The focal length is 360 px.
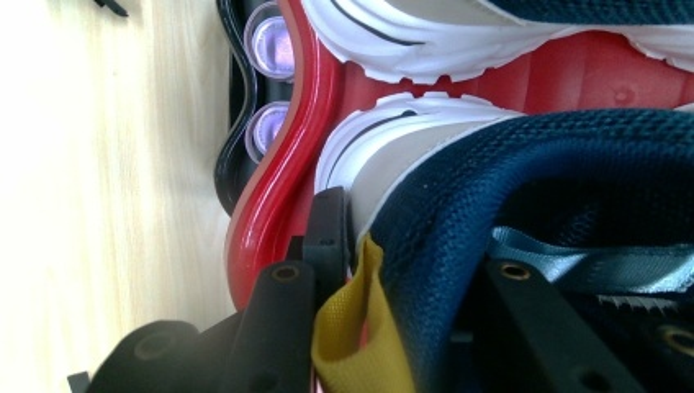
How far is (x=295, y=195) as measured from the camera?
0.491 feet

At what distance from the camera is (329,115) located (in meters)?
0.142

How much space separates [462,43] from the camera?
0.376ft

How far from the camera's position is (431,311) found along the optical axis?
0.228ft

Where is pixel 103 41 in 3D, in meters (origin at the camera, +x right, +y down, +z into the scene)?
(-0.252, -0.162, 0.367)

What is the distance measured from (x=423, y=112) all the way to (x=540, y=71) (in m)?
0.051

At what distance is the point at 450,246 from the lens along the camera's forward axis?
72mm

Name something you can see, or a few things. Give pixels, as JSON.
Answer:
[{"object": "navy collar", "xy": [509, 187]}]

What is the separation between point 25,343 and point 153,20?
393 millimetres

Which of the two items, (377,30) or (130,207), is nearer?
(377,30)

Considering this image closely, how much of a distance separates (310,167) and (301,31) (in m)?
0.053

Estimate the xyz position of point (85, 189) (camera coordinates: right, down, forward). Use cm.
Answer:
(-28.9, -0.9, 39.2)

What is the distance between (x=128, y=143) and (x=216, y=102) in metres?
0.107

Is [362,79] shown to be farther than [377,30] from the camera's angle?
Yes

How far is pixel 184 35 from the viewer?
39.0cm

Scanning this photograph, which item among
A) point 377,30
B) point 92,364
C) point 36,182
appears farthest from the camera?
point 92,364

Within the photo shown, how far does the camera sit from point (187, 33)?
1.284ft

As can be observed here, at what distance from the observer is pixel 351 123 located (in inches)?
5.25
